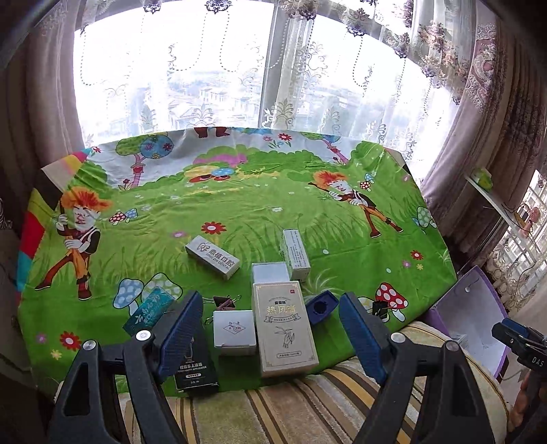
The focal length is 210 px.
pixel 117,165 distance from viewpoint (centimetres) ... 43.0
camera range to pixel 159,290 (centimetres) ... 21.3
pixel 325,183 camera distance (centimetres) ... 50.8
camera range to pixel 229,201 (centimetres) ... 40.2
